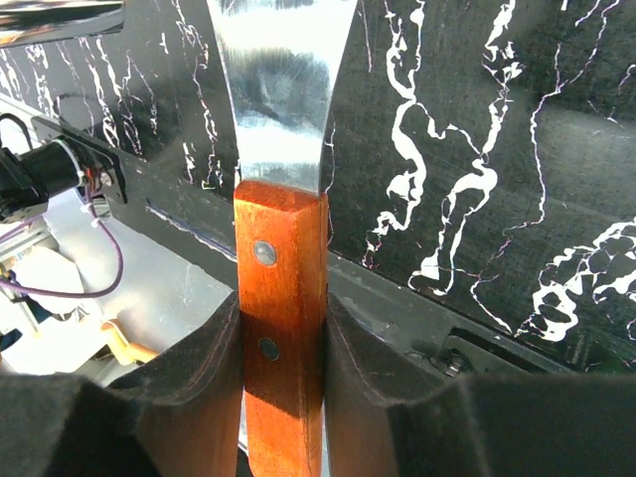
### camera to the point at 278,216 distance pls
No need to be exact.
0.10 meters.

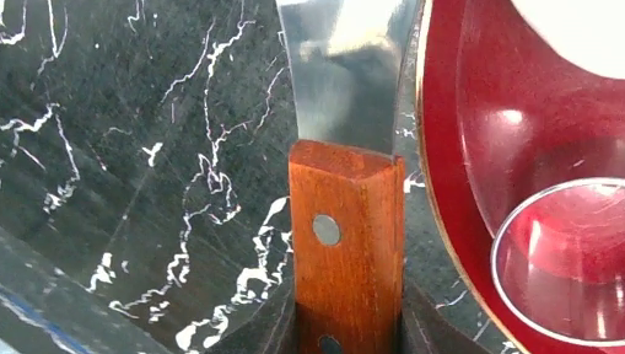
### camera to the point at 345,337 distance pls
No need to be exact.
0.11 meters.

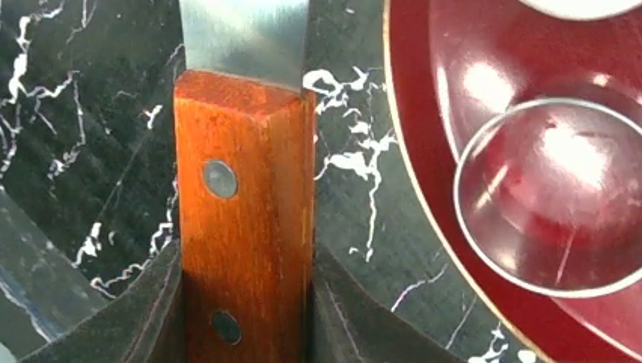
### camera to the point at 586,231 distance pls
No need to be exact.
0.26 meters.

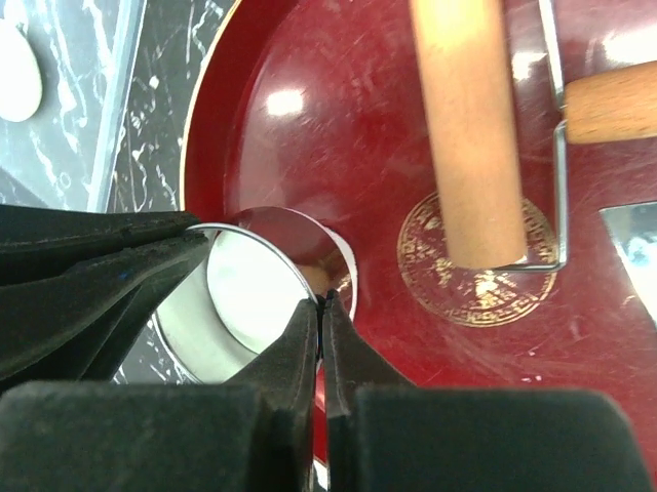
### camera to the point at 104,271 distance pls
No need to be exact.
0.11 meters.

